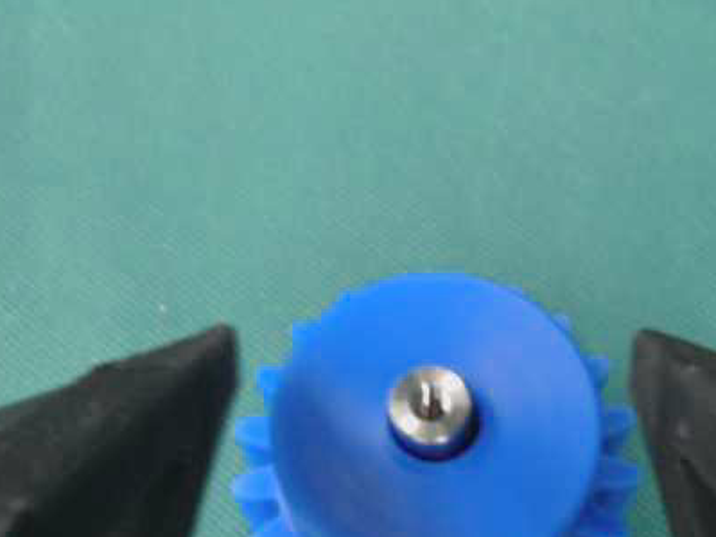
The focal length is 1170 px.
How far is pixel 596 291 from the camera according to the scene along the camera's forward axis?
0.226 meters

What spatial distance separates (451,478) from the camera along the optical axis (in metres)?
0.164

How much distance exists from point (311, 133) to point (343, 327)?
0.081 metres

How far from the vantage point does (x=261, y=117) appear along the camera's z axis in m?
0.251

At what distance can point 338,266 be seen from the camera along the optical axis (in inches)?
9.15

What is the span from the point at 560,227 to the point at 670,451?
0.338 feet

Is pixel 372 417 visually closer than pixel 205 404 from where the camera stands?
No

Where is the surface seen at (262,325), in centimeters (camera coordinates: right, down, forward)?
(-1.8, 1.1, 22.7)

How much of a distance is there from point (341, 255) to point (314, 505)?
0.257ft

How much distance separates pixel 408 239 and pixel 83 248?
0.213 feet

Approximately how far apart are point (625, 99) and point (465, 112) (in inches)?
1.35

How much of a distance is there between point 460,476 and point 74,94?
0.136 meters

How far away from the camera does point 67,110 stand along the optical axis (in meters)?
0.254

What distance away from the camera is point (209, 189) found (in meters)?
0.243

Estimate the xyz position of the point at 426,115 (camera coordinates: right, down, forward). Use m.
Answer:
(0.014, -0.032, 0.248)

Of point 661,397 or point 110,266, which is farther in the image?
point 110,266

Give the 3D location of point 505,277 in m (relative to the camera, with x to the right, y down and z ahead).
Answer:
(0.029, 0.002, 0.229)

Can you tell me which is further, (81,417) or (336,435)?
(336,435)

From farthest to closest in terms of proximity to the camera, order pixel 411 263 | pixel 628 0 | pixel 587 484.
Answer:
pixel 628 0 → pixel 411 263 → pixel 587 484

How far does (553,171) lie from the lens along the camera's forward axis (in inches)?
9.45

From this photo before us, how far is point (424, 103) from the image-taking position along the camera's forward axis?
25.0 cm

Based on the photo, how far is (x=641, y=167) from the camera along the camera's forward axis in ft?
0.784

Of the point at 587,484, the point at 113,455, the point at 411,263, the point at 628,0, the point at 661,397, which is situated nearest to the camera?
the point at 113,455
